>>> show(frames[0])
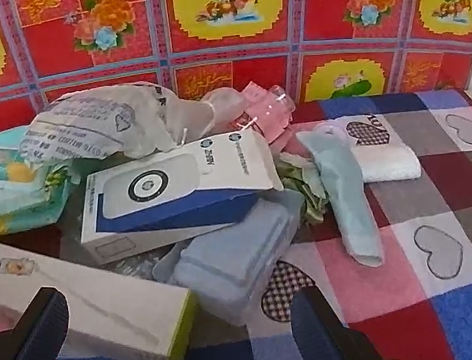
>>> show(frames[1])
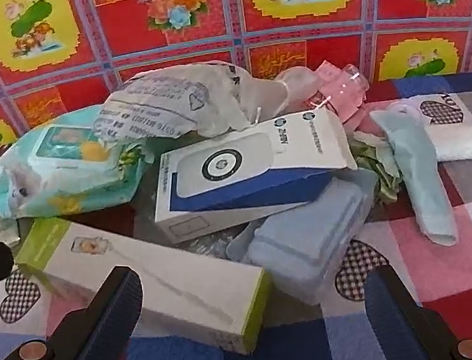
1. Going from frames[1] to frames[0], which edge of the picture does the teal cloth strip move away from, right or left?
right
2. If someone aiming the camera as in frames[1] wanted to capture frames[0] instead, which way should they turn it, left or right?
right
